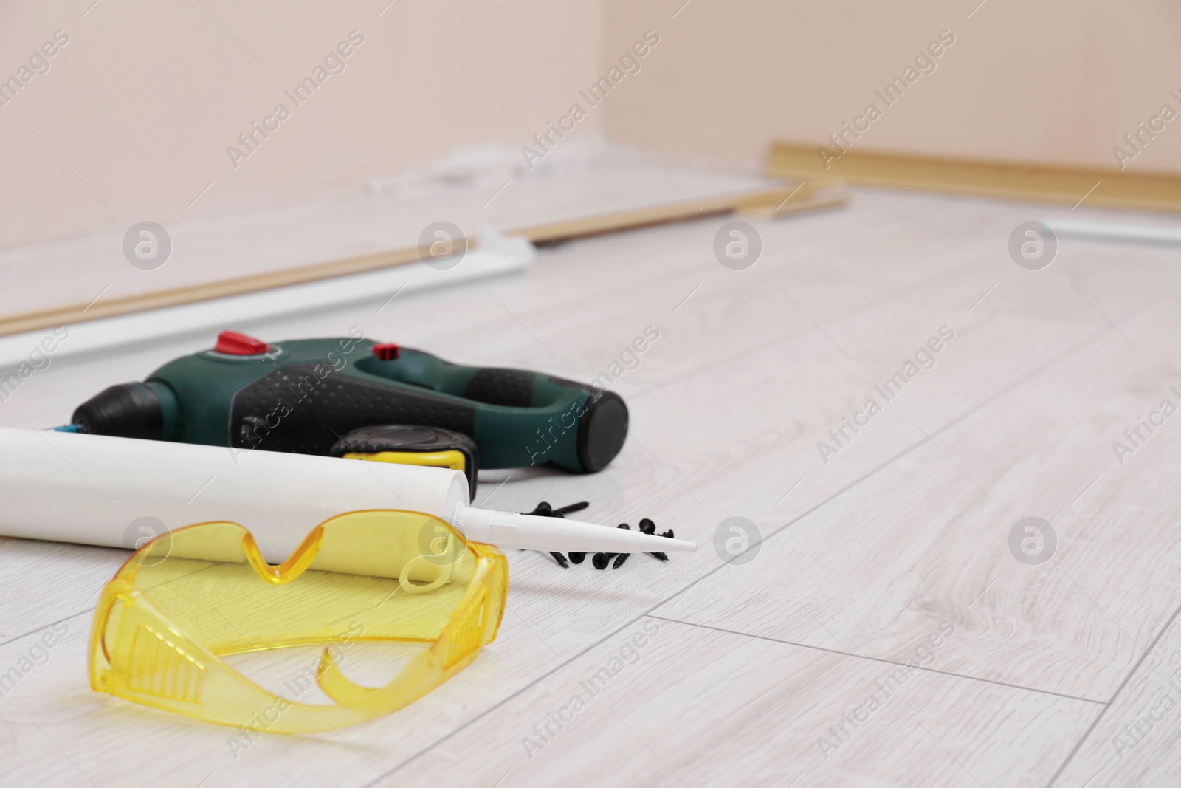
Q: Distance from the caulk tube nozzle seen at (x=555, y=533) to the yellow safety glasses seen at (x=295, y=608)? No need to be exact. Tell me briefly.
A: 0.10 m or so.
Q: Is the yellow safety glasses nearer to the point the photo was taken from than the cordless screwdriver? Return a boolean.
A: true
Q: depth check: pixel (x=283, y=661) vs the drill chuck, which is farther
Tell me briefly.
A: The drill chuck is deeper.
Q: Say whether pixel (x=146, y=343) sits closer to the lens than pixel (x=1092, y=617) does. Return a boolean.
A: false
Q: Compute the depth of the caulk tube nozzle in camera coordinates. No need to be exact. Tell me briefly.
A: That's 0.71 m.
